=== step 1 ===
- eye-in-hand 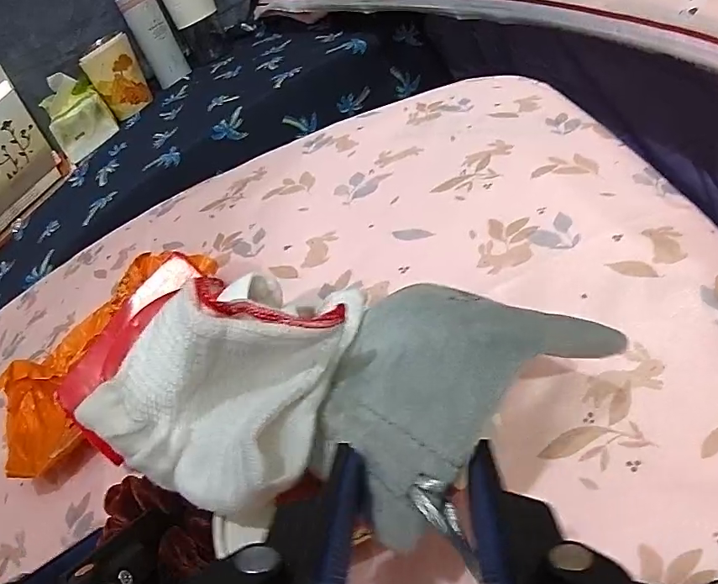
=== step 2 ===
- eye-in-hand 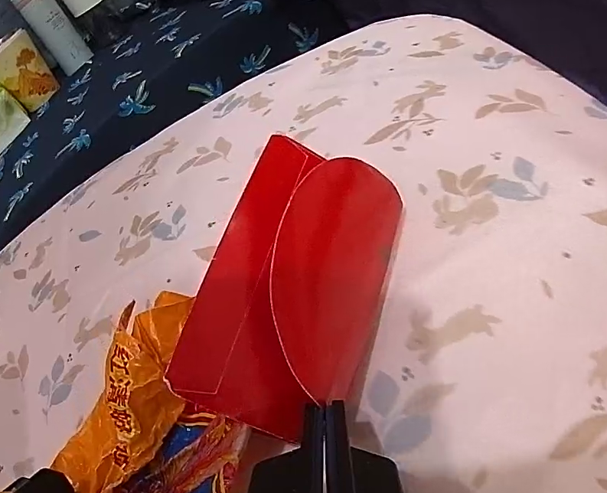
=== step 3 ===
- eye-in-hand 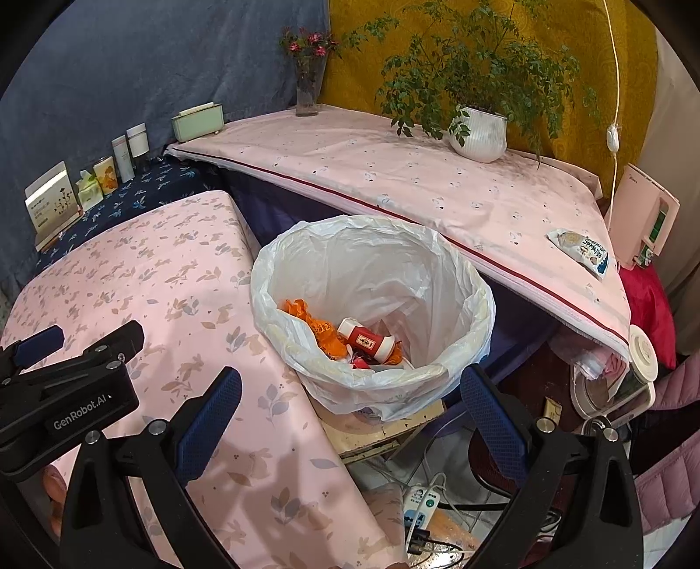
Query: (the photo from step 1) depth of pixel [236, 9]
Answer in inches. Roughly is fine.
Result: Approx. 32 inches
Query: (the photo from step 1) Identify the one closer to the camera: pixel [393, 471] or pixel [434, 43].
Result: Pixel [393, 471]
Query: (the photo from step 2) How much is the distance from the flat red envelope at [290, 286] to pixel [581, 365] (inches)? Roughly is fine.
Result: Approx. 3 inches
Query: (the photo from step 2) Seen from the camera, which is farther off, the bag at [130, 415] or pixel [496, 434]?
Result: The bag at [130, 415]
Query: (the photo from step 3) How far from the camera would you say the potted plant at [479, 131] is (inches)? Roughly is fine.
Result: Approx. 20 inches
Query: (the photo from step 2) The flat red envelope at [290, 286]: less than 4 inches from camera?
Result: No
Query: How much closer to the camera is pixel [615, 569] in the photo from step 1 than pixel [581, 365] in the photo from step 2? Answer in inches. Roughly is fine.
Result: 2 inches
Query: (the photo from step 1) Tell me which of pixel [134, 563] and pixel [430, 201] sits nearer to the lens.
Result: Pixel [134, 563]
